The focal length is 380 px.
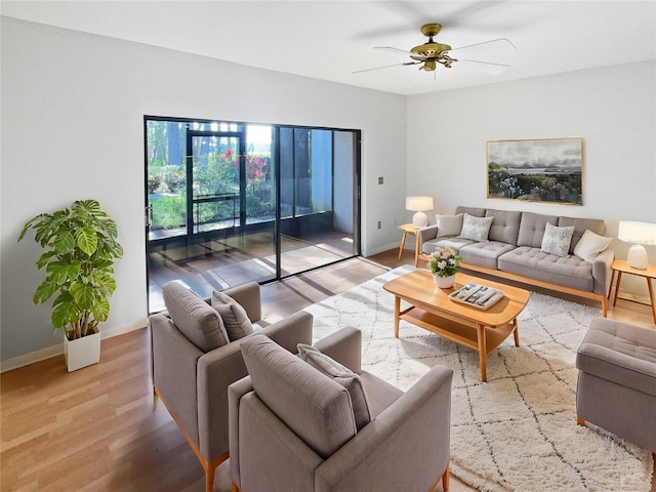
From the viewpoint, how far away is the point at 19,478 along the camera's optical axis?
2.06 m

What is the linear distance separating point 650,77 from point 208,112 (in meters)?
4.96

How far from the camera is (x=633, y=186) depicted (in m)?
4.59

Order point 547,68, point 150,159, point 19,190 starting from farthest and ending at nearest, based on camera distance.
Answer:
1. point 547,68
2. point 150,159
3. point 19,190

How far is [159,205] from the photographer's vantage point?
4121 mm

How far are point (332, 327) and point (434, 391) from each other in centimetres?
217

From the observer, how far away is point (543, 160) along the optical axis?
5305 millimetres

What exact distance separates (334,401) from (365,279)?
4.04m

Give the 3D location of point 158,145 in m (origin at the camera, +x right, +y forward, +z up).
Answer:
(-1.76, 4.00, 1.05)

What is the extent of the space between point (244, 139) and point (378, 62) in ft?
5.96

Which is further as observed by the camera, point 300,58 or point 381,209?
point 381,209

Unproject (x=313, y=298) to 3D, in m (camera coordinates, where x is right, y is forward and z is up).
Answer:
(-0.18, 4.67, -0.64)

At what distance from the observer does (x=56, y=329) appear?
3.31 metres

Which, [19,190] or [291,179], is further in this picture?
[291,179]

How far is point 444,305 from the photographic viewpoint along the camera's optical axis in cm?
324

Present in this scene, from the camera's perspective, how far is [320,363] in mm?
1708

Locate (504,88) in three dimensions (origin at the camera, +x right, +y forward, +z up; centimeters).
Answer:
(256, 557, 228)

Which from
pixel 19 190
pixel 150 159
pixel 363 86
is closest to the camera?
pixel 19 190

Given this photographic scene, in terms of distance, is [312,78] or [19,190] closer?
[19,190]

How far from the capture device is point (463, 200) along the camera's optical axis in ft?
20.6

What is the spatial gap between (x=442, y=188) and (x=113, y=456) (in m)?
5.80

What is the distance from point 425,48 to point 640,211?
3.48m

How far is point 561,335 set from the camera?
363 cm
